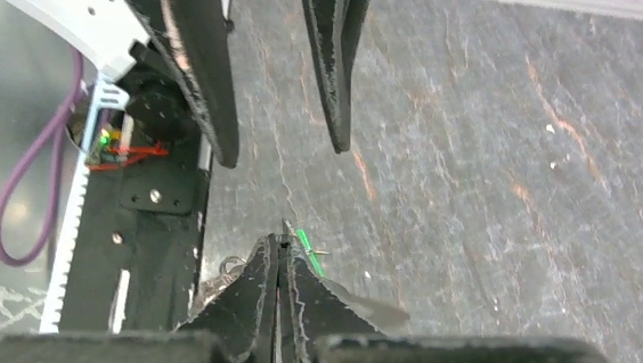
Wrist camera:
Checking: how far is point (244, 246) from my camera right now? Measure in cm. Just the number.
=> 47.1
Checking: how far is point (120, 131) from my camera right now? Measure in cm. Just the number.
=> 48.9
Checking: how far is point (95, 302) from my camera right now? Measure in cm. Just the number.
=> 42.1
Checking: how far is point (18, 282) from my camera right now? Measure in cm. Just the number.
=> 41.6
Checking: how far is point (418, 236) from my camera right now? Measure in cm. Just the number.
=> 50.8
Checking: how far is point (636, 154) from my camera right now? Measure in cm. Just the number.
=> 60.0
